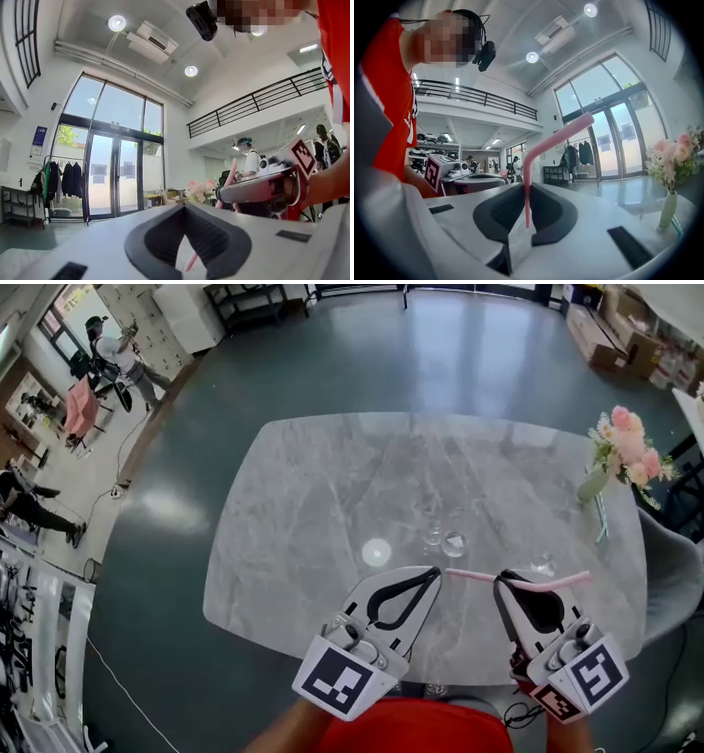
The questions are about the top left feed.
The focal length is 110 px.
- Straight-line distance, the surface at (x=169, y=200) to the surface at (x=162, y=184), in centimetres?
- Roughly 89 cm
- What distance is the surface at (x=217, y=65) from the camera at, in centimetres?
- Roughly 438 cm
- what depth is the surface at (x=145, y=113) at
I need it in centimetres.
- Roughly 417 cm
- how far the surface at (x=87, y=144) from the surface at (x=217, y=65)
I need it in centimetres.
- Roughly 601 cm
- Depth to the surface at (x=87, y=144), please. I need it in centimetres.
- Roughly 246 cm
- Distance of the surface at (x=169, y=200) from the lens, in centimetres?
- Roughly 276 cm
